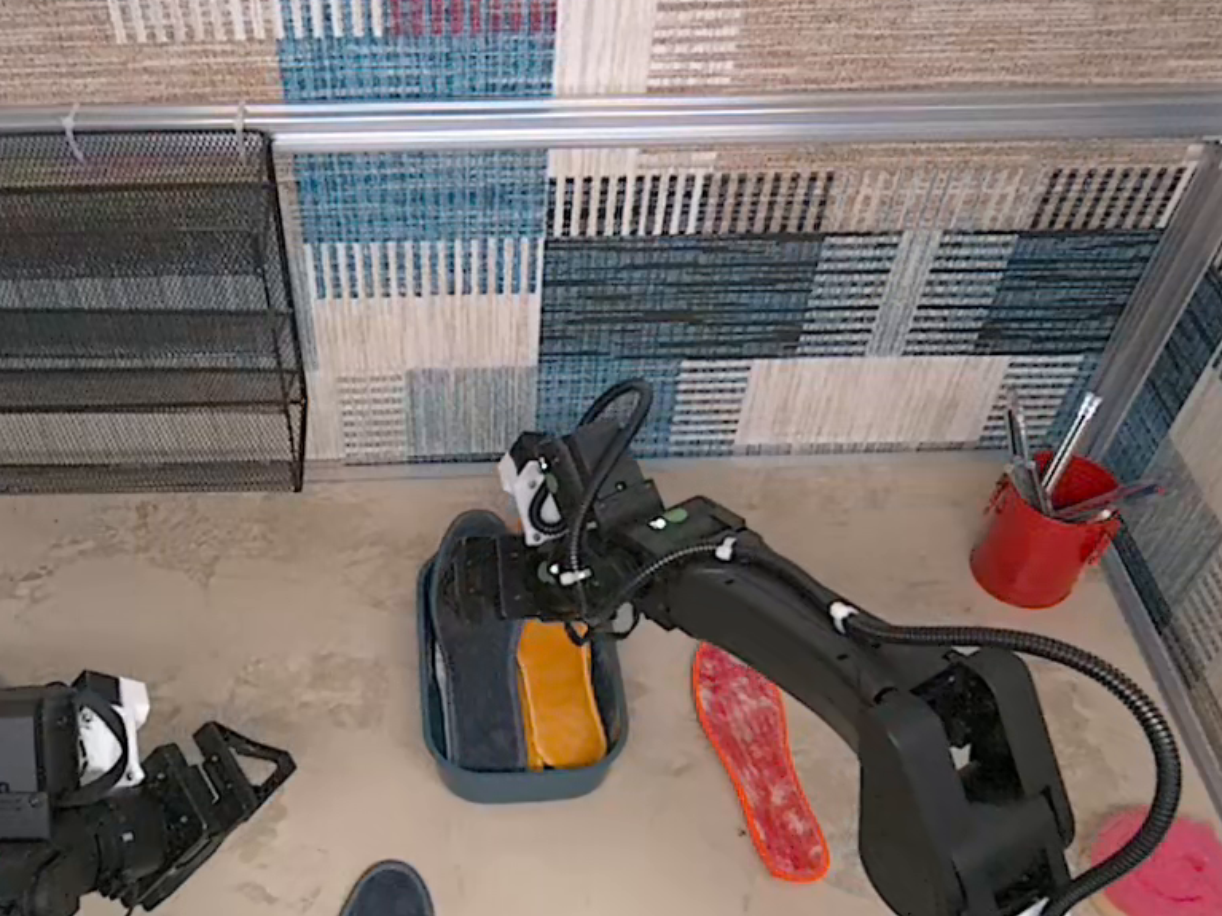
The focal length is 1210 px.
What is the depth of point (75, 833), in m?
0.701
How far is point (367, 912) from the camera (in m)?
0.926
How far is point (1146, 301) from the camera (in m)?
1.083
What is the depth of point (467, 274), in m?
1.104
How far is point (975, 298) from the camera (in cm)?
113.0
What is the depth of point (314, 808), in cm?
101.6
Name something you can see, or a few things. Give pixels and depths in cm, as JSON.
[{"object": "black wire shelf rack", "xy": [50, 301], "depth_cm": 110.5}, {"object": "red pen cup", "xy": [1039, 531], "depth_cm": 105.0}]
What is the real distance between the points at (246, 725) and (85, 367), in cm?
39.6
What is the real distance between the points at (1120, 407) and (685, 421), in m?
0.422
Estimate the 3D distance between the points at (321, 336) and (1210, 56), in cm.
76.7
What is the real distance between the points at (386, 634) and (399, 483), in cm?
20.8
